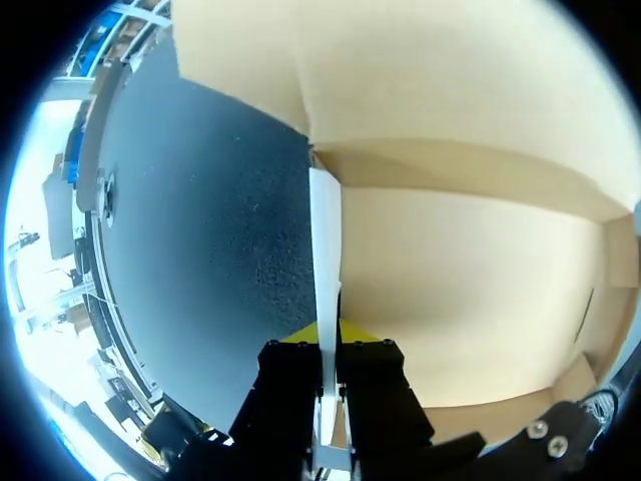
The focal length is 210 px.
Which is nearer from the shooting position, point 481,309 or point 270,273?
point 481,309

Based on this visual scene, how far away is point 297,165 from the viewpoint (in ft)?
0.325

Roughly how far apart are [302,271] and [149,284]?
0.201m

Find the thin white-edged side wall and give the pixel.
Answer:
(325, 251)

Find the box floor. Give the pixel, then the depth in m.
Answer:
(471, 291), 0.085 m

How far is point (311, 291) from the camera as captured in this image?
0.109m

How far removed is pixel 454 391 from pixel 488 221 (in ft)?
0.345

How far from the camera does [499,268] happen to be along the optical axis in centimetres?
7.8

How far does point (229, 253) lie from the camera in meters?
0.121

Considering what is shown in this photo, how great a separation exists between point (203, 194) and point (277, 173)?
0.061 metres

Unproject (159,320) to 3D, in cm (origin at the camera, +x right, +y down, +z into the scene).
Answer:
(-20.1, 8.6, 17.8)

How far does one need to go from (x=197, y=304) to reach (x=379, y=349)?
0.468ft

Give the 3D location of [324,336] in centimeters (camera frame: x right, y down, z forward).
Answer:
(-0.2, 3.6, 8.0)

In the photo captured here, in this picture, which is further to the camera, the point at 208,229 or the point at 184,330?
the point at 184,330

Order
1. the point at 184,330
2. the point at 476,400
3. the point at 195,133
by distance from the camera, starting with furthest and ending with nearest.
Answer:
the point at 184,330
the point at 195,133
the point at 476,400

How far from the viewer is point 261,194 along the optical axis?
0.108 m

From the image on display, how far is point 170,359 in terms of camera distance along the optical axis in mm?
193

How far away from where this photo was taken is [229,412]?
0.172m

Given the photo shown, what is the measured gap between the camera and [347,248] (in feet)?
0.341
